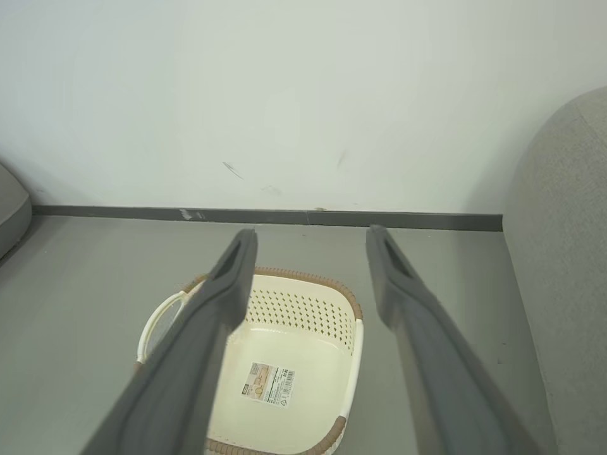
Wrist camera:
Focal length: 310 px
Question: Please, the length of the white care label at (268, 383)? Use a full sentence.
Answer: At its longest, the white care label at (268, 383) measures roughly 7.6 cm.

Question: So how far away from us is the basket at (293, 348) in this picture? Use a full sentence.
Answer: Judging by eye, the basket at (293, 348) is 52.7 cm from the camera.

